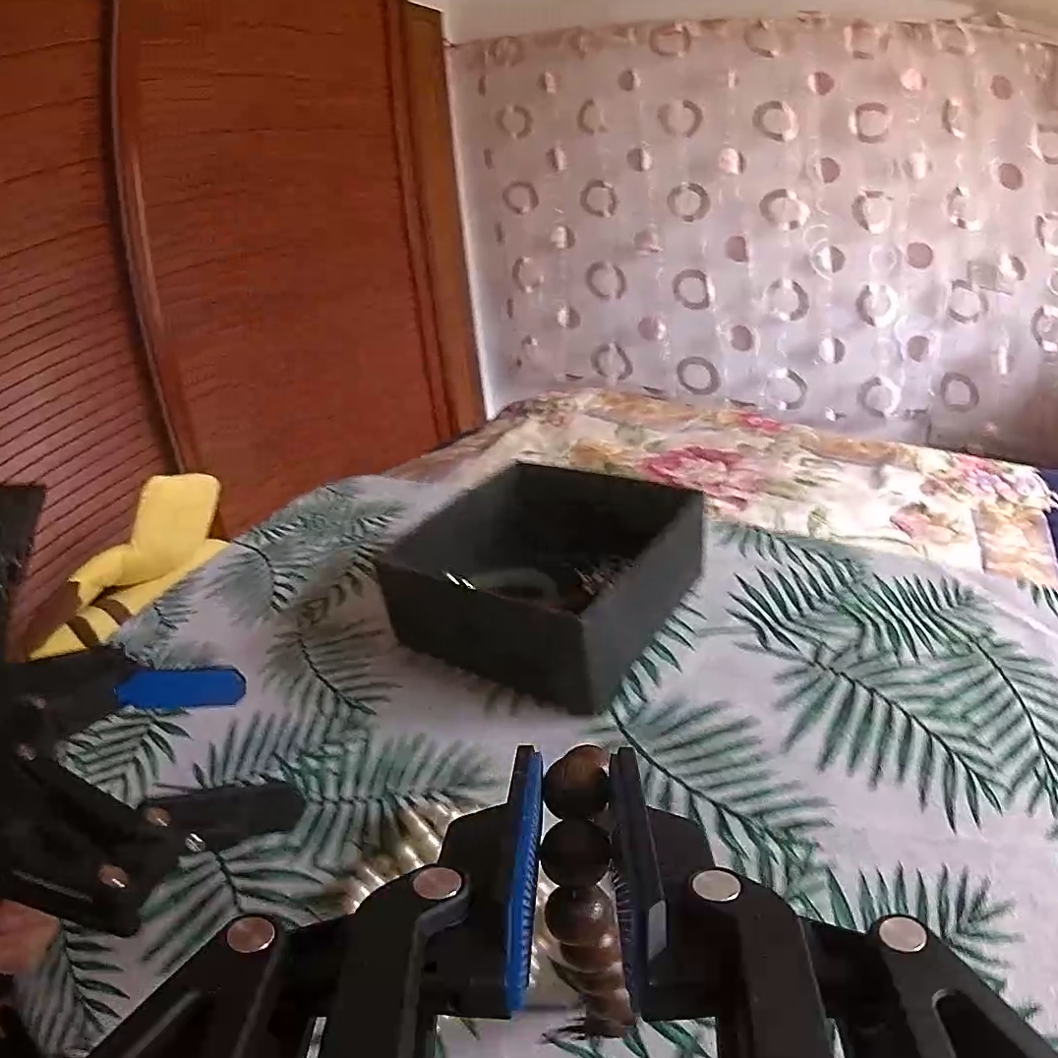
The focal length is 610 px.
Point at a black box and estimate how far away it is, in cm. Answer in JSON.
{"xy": [526, 516], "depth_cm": 37.8}
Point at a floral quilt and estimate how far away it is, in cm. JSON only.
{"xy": [881, 734], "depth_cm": 23.9}
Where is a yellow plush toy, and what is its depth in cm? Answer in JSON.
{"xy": [111, 587], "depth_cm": 58.7}
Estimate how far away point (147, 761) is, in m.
0.263
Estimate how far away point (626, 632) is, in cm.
26.8
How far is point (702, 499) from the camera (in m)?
0.309
